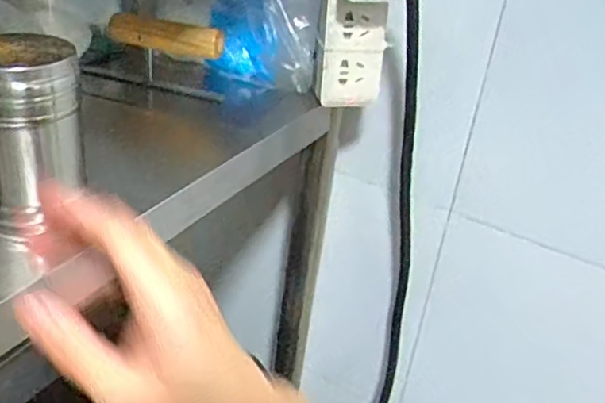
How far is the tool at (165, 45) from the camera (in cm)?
58.0
